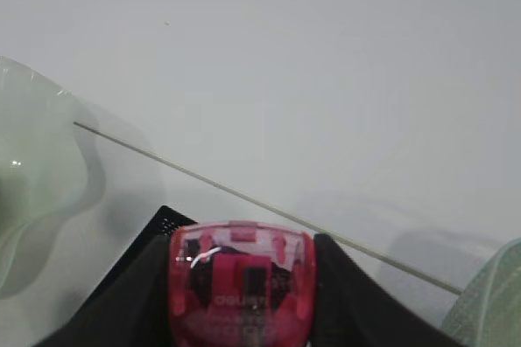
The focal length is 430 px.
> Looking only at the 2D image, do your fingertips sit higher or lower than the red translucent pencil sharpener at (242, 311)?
higher
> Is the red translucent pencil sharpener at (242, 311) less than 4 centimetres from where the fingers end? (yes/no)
yes
